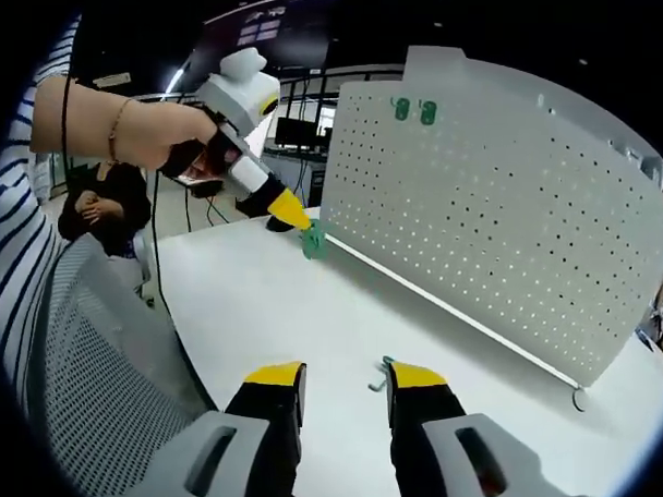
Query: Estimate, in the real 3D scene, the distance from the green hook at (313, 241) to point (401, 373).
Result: 164 mm or so.
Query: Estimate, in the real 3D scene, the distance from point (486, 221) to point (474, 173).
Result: 75 mm or so.
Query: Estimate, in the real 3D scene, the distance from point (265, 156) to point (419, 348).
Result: 2727 mm or so.
